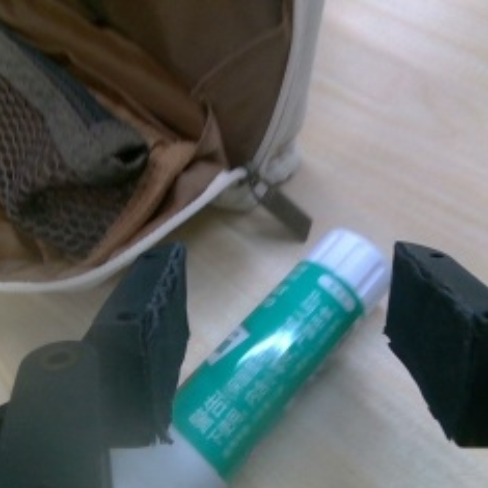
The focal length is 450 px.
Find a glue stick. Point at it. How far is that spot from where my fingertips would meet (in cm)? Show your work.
Where the fingertips would meet: at (286, 275), depth ≈ 11.2 cm
Glue stick: at (233, 395), depth ≈ 10.9 cm
Forward = object depth - fingertip depth = 10.9 - 11.2 = -0.3 cm
Right of the fingertips ≈ -1.3 cm
Down from the fingertips ≈ 2.9 cm
Straight-line distance = √(forward² + right² + down²) = √((-0.3)² + (-1.3)² + 2.9²) = 3.2 cm
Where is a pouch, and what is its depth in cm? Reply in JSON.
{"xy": [77, 117], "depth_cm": 12.0}
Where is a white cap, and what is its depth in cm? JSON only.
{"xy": [343, 254], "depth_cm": 12.9}
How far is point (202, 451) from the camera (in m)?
0.104
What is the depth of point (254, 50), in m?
0.134
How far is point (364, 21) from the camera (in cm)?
22.8
